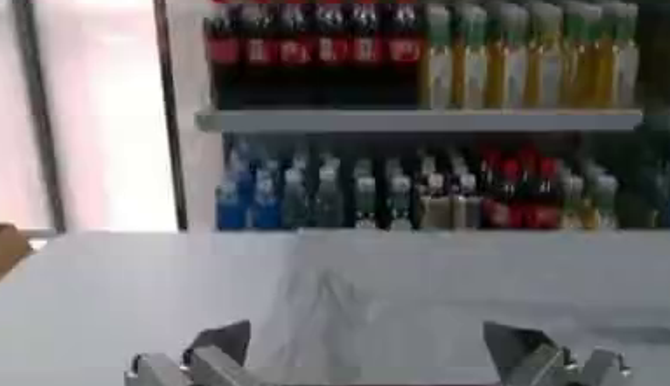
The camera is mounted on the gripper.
Prompt: What depth does the camera see pixel [107, 107] at?
Response: approximately 6.0 feet

Prompt: What's the z-distance of pixel [520, 55] from the camera?
Response: approximately 3.7 feet

Prompt: Depth reading at pixel [459, 154]?
Response: approximately 4.4 feet

Prompt: what depth is pixel [42, 241] at
Response: approximately 6.5 feet

Prompt: Does the camera see pixel [414, 311] at a greater distance than pixel [187, 138]?
Response: nope

Prompt: From this vantage point, how far off is pixel [91, 20]?
Response: approximately 5.7 feet

Prompt: Distance between pixel [42, 241] and pixel [107, 107] please
Response: approximately 1.8 feet

